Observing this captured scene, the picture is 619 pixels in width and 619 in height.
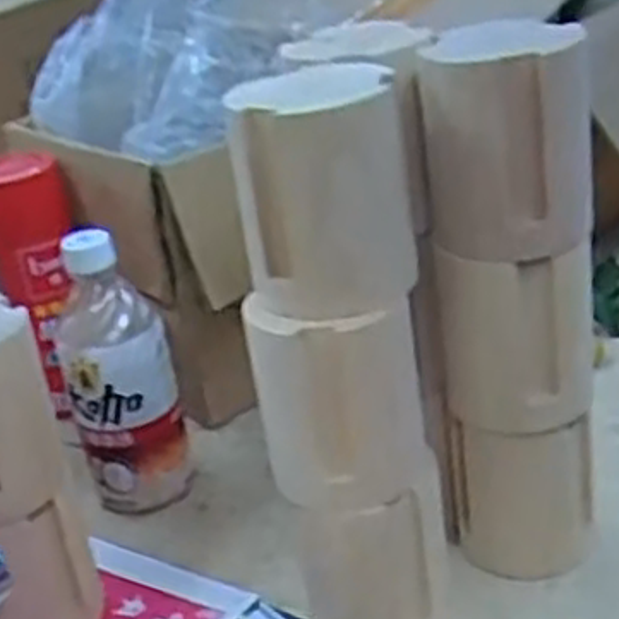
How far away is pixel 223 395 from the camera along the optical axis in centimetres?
82.8

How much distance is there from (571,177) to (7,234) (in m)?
0.433

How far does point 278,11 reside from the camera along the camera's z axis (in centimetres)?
83.7

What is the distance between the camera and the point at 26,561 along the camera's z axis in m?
0.604

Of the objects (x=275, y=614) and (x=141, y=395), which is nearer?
(x=275, y=614)

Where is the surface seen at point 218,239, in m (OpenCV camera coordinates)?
(-0.058, -0.045, 0.720)

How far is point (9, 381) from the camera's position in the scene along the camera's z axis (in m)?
0.568

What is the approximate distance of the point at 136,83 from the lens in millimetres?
909

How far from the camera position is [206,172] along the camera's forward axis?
0.693 m

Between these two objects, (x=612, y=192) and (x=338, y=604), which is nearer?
(x=338, y=604)

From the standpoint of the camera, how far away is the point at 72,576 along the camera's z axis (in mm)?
634

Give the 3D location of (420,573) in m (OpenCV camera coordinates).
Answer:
(0.057, 0.136, 0.575)

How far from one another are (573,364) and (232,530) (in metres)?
0.247

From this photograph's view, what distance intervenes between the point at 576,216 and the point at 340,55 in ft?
0.467

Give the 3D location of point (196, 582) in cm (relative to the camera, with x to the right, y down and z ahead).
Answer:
(-6.8, 16.5, 67.5)

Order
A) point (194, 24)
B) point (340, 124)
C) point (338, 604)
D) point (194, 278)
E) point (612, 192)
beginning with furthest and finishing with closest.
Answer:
point (612, 192) > point (194, 24) > point (194, 278) > point (338, 604) > point (340, 124)

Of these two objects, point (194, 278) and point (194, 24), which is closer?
point (194, 278)

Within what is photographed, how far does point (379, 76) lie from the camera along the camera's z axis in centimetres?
51.2

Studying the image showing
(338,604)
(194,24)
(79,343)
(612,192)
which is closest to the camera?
(338,604)

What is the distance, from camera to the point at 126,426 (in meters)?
0.714

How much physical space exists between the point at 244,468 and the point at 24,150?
11.48 inches

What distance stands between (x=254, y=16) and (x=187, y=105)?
85 mm

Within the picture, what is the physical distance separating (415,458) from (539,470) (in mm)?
87
